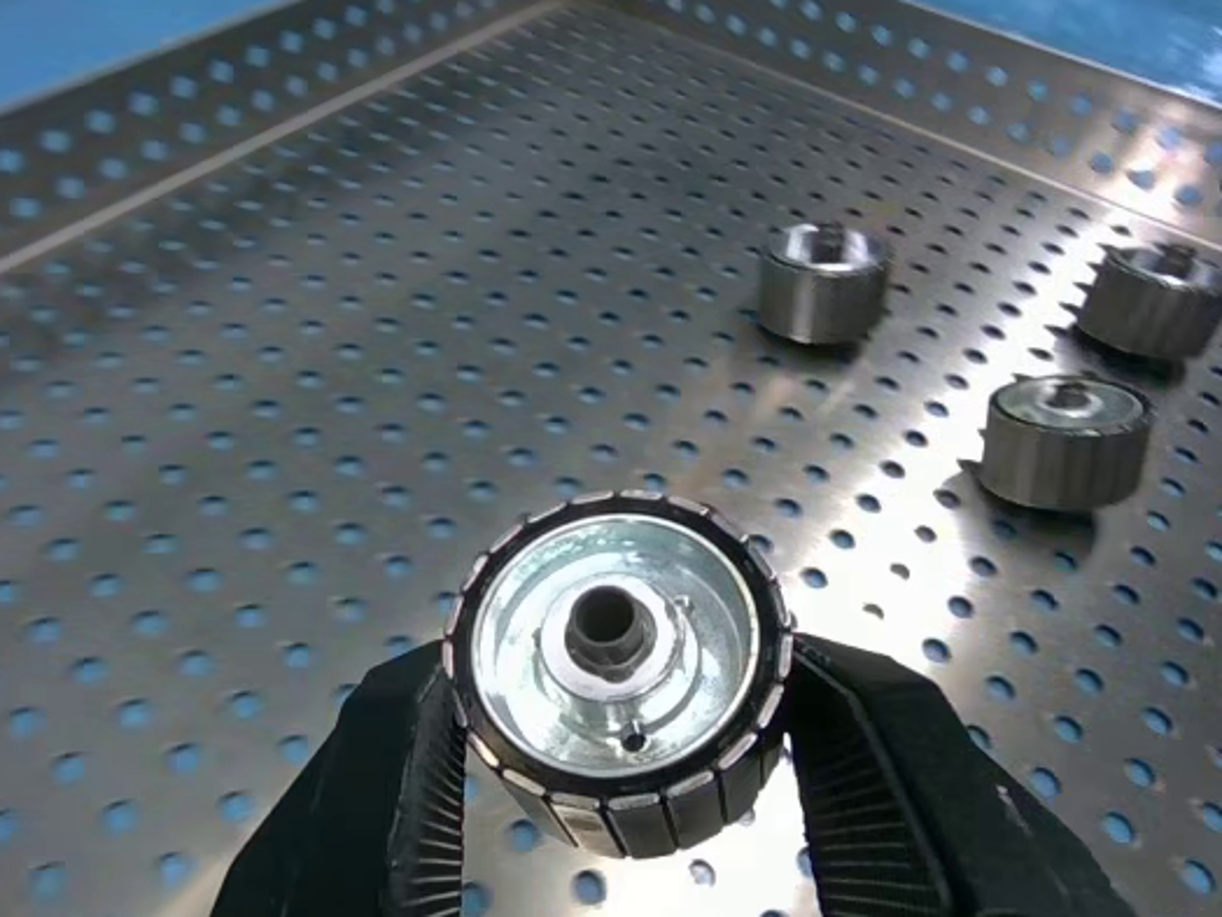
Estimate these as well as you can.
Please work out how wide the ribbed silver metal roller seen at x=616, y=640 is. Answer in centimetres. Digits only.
3.6
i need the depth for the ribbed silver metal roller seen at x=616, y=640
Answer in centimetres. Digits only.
9.5
